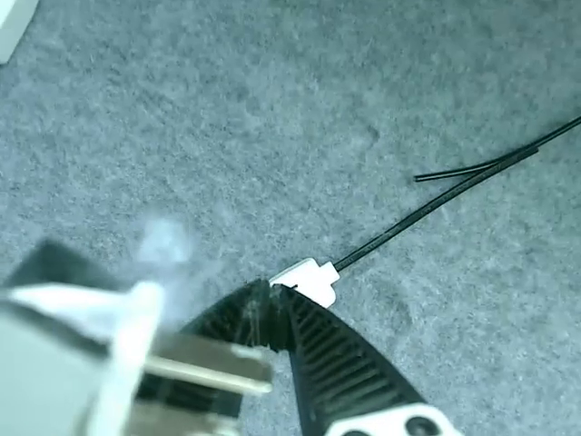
How far does the camera sit from the point at (514, 95)? [meters] 0.235
What's the range from the camera to the white plug at (309, 277)? [meters] 0.227
Can you see whether the point at (356, 421) or the point at (380, 153) is farther from the camera? point at (380, 153)
Distance of the point at (533, 345) from the lens? [meters] 0.246
